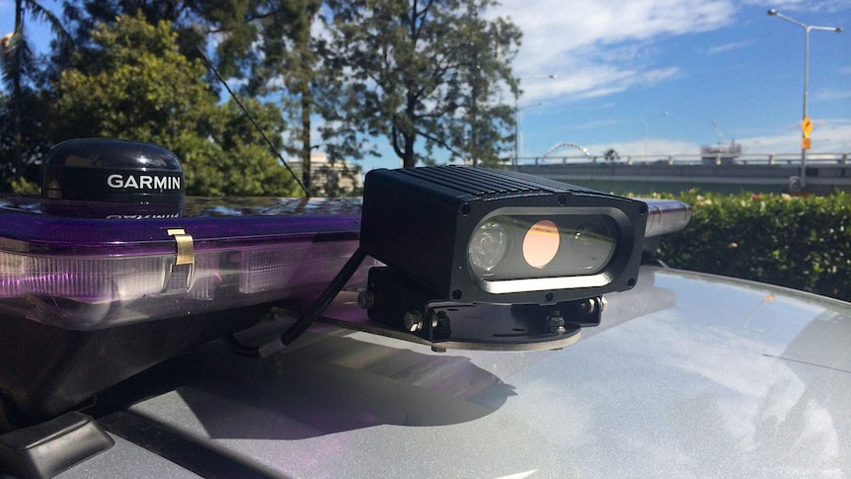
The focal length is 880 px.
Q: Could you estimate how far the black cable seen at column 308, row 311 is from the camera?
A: 33.3 in
